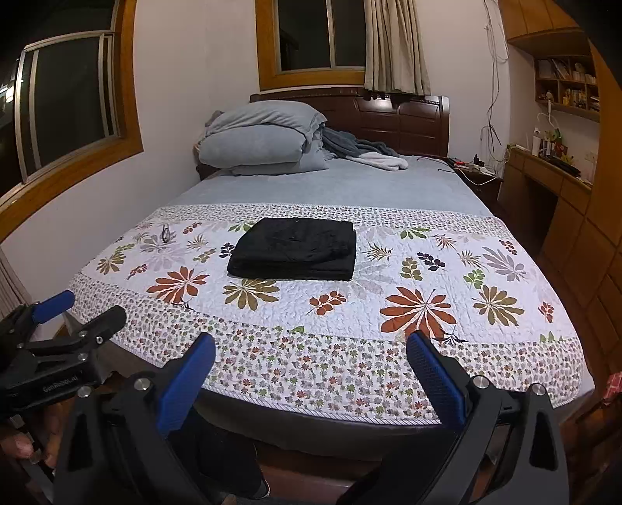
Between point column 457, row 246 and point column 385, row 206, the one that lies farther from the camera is point column 385, row 206.
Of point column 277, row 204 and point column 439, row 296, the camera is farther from point column 277, row 204.
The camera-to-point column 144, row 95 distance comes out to 113.3 cm.
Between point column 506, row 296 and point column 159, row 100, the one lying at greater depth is point column 159, row 100.
